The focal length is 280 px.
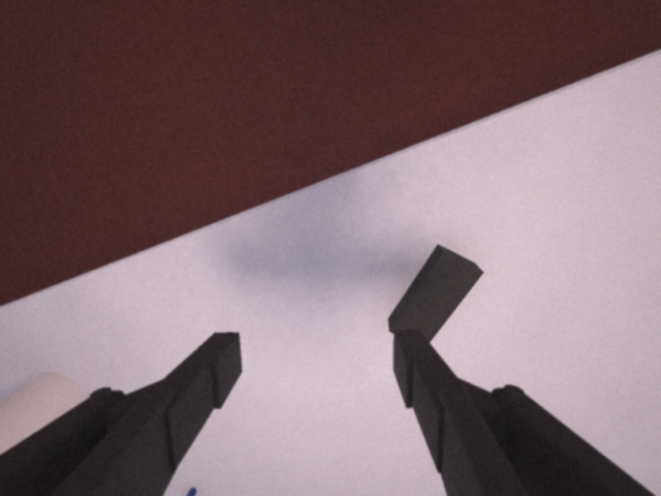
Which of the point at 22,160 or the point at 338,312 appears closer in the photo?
the point at 338,312

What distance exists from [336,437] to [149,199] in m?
0.942

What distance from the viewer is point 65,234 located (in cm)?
101.2

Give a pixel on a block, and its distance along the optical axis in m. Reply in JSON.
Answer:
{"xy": [435, 292], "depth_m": 0.209}

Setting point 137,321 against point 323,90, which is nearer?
point 137,321

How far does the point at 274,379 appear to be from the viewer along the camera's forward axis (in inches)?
11.22

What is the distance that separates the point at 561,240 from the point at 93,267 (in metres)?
1.354

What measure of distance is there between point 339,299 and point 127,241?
3.411 feet

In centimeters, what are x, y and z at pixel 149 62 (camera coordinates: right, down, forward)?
(-51.3, -52.5, 78.3)

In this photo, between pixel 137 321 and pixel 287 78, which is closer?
pixel 137 321

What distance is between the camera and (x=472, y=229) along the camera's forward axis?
0.688ft

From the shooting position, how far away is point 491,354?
0.241m

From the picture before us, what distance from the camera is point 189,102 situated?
0.802m

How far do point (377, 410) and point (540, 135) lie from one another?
272mm

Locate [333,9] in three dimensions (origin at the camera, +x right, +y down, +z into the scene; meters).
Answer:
(0.006, -0.588, 0.683)

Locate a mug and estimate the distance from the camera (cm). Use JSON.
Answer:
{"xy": [36, 406], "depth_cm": 29.6}

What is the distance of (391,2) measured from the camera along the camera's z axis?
662 mm

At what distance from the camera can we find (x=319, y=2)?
2.238 feet

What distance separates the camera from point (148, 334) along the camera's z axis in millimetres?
290
